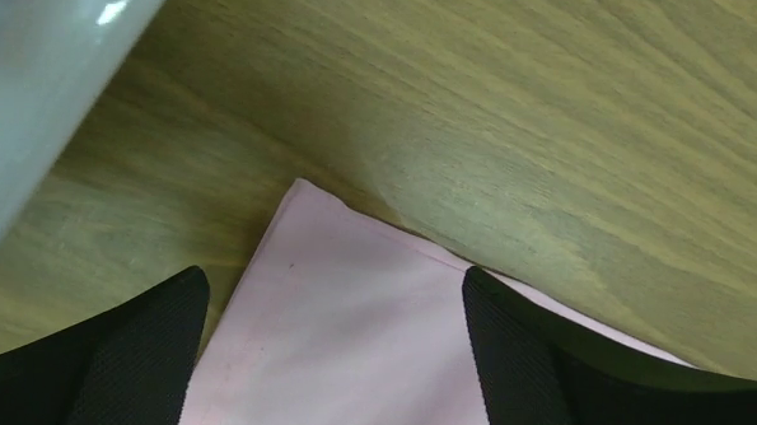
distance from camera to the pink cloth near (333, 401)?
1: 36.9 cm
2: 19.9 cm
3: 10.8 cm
2
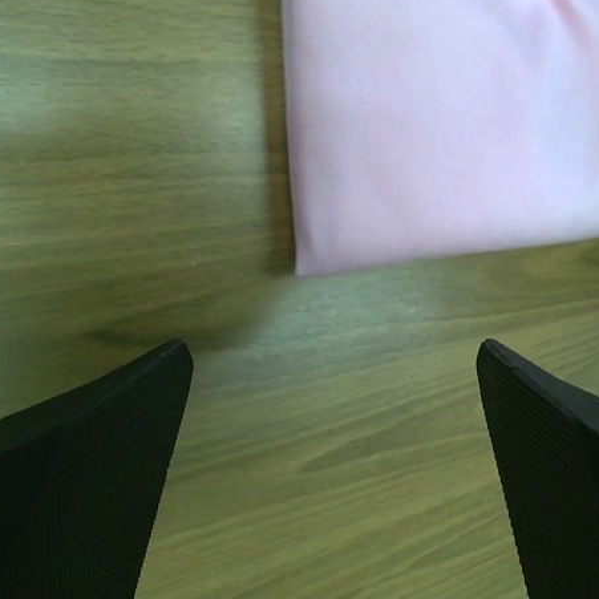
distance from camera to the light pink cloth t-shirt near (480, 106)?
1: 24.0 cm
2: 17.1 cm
2
